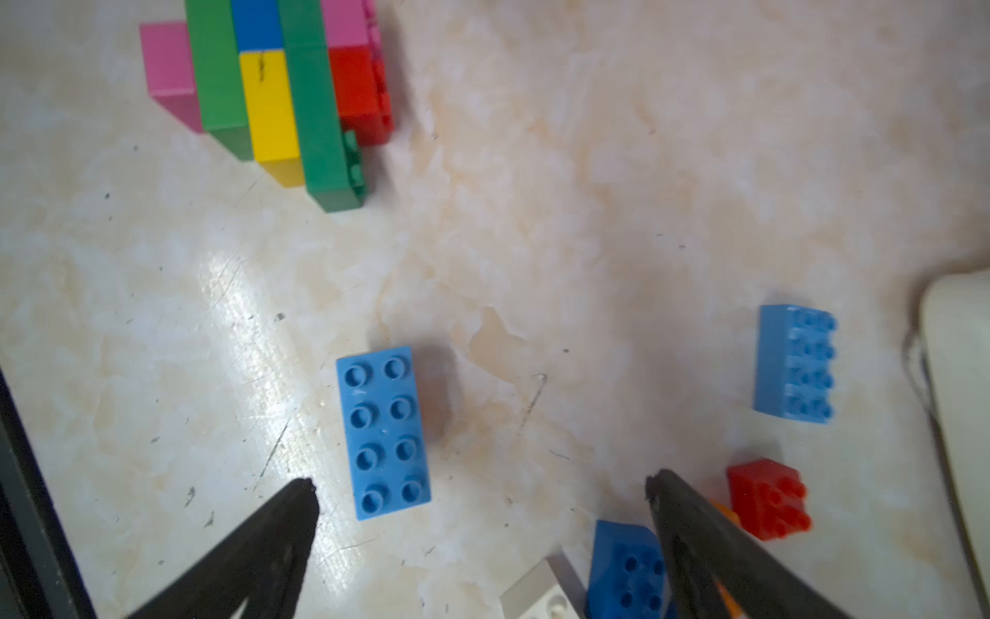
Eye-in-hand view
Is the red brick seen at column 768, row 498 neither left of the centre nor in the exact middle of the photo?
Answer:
Yes
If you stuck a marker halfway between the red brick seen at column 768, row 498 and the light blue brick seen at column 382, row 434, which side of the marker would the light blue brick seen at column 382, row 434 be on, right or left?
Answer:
Left
